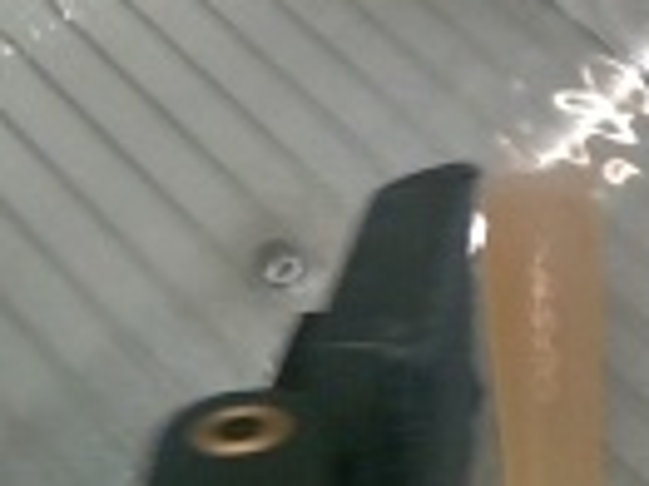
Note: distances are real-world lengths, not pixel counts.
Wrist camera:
The distance from pixel 180,12 to pixel 106,339 is 6.5 centimeters.
The camera depth at pixel 195,156 is 19.8 centimeters.
In the real scene, pixel 631,324 and pixel 606,215 are separated by 2.1 centimeters, point to point.
The camera depth at pixel 473,32 is 20.3 centimeters.
The depth of pixel 631,324 is 17.8 centimeters.
distance from pixel 527,131 to pixel 195,156 is roughly 6.0 centimeters
